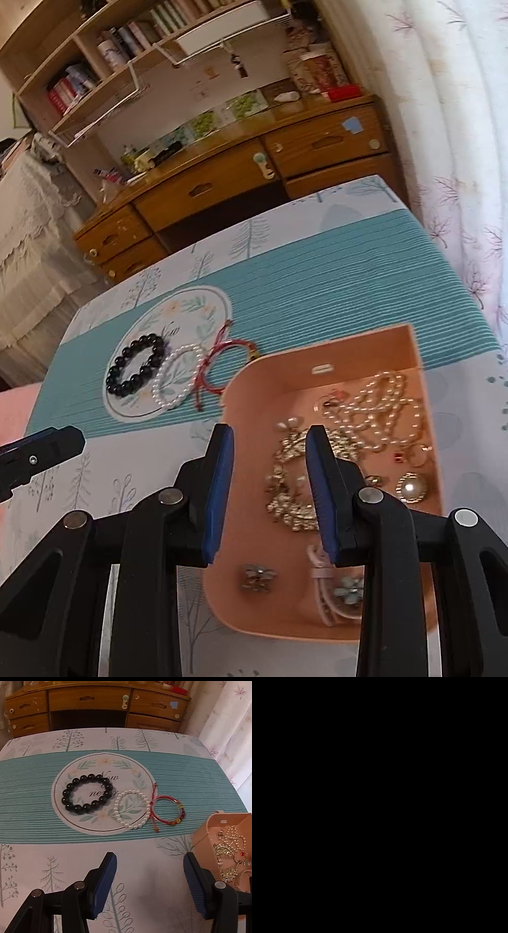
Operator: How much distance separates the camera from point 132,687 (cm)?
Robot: ~66.3 cm
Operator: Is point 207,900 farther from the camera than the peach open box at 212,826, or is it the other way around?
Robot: The peach open box at 212,826
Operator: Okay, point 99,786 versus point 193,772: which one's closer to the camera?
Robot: Point 99,786
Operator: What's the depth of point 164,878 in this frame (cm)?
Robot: ~20.0 cm
